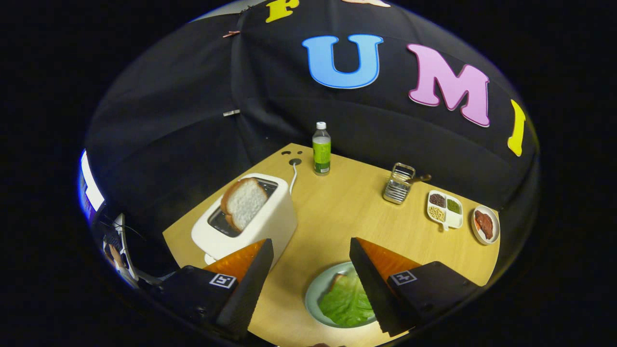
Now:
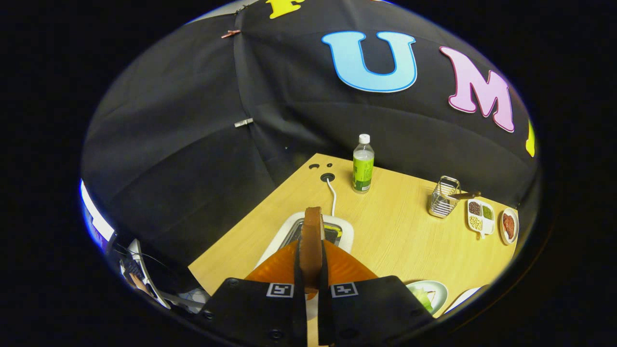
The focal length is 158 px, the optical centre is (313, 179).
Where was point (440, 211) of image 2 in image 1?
[395, 197]
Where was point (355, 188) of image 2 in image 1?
[315, 171]
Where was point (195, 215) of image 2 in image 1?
[179, 192]
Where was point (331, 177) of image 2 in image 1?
[298, 162]
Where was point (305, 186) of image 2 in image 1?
[274, 167]
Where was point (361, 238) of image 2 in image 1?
[310, 212]
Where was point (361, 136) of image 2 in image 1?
[318, 123]
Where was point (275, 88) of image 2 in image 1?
[261, 84]
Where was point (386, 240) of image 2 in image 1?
[333, 215]
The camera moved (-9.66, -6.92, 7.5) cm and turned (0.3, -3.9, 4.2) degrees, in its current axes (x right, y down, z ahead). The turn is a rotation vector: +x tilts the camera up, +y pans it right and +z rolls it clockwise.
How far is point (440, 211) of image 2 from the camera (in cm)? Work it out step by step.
Same point in image 1: (395, 197)
Lens distortion: too large to triangulate
Depth by eye ≈ 35.1 cm
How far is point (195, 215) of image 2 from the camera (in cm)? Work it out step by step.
Same point in image 1: (179, 192)
Lens distortion: too large to triangulate
Depth by eye ≈ 61.4 cm
